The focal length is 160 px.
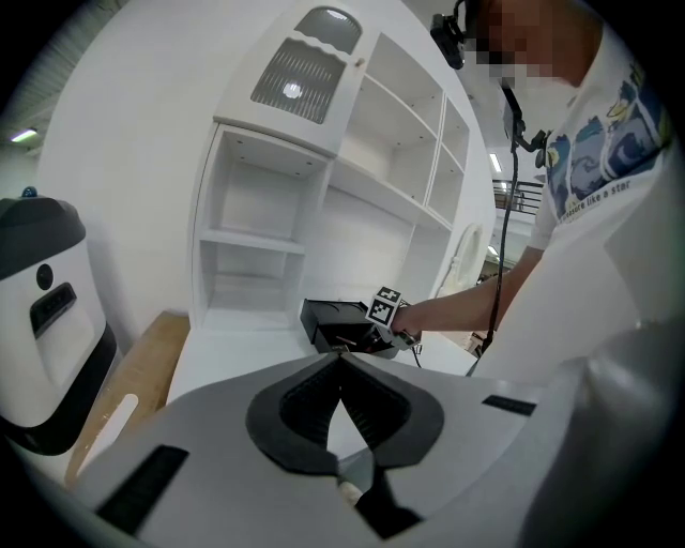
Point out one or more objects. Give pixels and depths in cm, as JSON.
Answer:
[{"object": "box", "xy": [334, 321], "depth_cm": 47.2}]

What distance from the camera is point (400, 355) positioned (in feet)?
1.59

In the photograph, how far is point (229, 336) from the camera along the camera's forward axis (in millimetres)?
363

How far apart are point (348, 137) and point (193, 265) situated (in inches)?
27.87

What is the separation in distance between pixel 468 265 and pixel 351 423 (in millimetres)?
1924

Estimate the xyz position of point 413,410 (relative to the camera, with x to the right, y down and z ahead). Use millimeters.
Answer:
(27, 50, 46)

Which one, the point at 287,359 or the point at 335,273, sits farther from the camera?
the point at 335,273

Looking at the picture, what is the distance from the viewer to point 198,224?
27.5 cm

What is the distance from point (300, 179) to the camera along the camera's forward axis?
528 millimetres

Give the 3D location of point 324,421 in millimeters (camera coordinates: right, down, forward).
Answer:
(-10, 95, 83)

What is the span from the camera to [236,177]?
436 millimetres

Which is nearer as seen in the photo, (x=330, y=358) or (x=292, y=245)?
(x=330, y=358)

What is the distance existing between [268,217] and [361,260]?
0.47 meters

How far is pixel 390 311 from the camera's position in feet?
1.18

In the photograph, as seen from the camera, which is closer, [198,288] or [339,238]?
[198,288]

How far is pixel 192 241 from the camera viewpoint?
0.903ft

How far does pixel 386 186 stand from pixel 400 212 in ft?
0.99

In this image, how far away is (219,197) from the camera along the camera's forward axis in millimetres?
377
